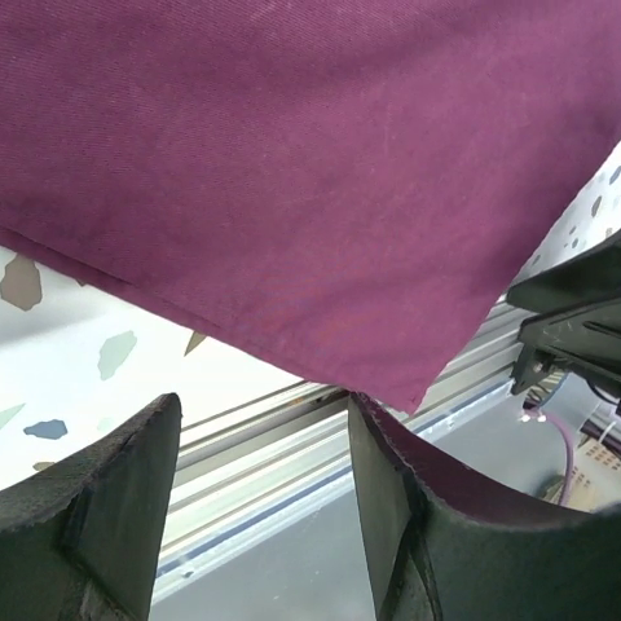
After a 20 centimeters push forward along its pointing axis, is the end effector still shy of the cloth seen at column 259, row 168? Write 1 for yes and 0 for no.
0
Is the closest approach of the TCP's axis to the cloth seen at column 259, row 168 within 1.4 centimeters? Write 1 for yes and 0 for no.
0
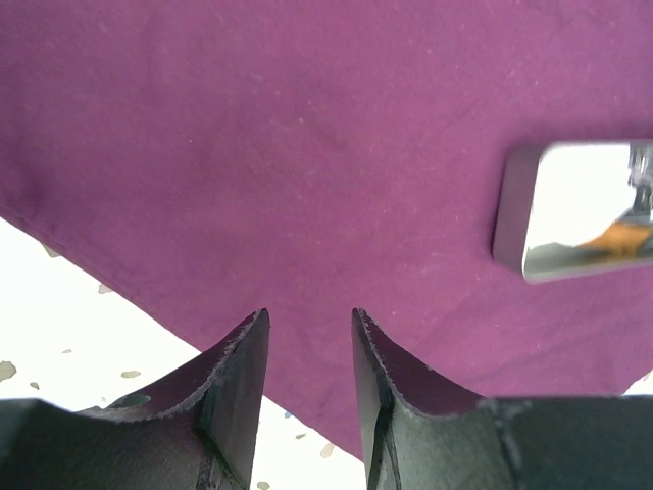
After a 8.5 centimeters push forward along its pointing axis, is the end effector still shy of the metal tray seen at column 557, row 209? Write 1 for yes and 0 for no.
1
